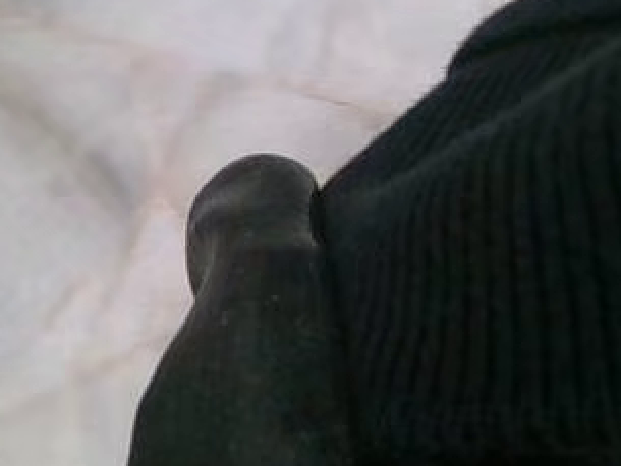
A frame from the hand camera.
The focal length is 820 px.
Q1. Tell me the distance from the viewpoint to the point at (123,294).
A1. Roughly 76.7 cm from the viewpoint.

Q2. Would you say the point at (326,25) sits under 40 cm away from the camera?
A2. Nope.

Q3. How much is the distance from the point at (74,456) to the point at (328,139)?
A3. Somewhere around 36.6 cm.

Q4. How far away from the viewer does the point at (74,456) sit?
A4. 73.6 cm, roughly.

